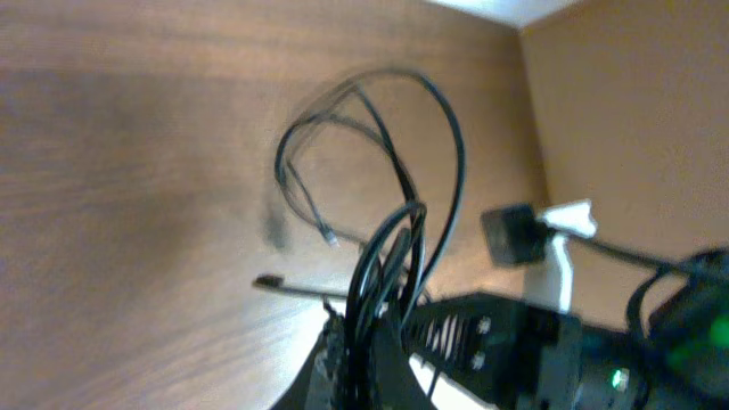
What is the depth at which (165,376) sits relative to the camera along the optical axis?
306 millimetres

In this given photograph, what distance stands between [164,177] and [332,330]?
29.8cm

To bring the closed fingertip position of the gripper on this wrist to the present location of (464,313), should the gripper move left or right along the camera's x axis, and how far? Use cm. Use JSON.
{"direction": "right", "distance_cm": 6.2}

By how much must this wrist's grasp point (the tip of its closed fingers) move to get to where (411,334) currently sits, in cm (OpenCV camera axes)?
(3.0, 4.9, 14.1)

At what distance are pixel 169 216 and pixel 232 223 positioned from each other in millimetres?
57

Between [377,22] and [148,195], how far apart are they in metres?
0.392

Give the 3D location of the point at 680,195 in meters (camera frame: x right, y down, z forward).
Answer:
(0.617, -0.019, 0.717)

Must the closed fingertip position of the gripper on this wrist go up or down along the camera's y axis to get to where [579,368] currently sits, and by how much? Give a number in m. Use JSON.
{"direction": "down", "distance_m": 0.060}

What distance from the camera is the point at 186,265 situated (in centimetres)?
32.7

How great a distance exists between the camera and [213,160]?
0.353 meters

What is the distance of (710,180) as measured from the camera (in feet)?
2.246

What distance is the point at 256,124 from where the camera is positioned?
0.387 m

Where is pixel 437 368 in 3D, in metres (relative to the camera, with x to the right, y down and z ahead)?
(0.044, 0.101, 0.228)

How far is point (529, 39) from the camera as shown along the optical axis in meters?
0.854

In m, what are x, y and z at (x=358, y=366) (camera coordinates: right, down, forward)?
(-0.002, 0.033, 0.075)

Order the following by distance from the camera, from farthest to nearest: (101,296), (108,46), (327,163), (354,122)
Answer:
(354,122)
(327,163)
(108,46)
(101,296)

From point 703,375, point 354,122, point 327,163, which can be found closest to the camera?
point 703,375

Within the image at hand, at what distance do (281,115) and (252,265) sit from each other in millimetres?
166

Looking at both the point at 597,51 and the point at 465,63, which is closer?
the point at 465,63

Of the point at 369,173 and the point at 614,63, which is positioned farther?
the point at 614,63

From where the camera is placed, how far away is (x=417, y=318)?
238 mm

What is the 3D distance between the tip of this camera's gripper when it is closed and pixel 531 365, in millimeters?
153

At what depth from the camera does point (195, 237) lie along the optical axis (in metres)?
0.334

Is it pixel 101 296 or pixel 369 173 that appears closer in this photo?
pixel 101 296

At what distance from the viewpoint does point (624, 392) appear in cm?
21.3

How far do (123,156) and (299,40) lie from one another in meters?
0.237

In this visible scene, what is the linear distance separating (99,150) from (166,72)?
0.304 ft
